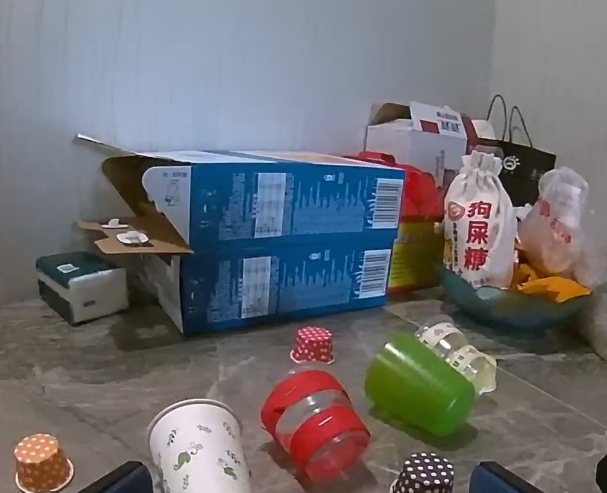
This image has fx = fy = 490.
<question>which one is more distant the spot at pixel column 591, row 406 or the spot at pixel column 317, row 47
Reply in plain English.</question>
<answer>When the spot at pixel column 591, row 406 and the spot at pixel column 317, row 47 are compared by camera distance, the farther is the spot at pixel column 317, row 47.</answer>
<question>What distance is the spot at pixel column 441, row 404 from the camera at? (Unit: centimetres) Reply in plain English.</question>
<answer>Looking through the camera, the spot at pixel column 441, row 404 is about 38.3 cm away.</answer>
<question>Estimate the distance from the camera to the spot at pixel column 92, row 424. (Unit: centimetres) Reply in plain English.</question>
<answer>Measured from the camera, the spot at pixel column 92, row 424 is 38.2 cm away.</answer>
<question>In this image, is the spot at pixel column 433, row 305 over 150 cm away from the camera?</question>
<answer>No</answer>
